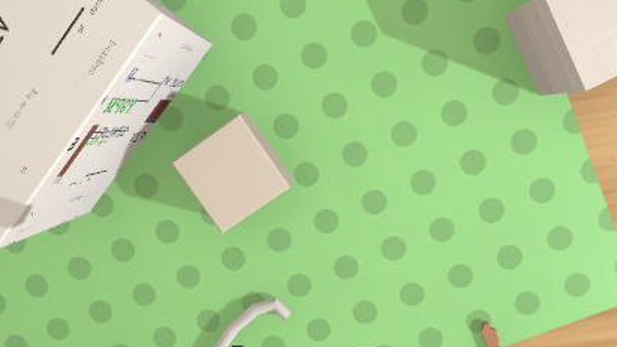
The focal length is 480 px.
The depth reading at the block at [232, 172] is 0.208 meters.
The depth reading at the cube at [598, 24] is 0.180 meters.
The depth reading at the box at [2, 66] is 0.163 meters.
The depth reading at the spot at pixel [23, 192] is 0.168 meters.
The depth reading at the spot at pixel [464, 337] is 0.239 meters.
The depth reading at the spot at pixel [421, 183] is 0.230 meters.
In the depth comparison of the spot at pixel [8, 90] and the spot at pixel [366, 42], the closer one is the spot at pixel [8, 90].
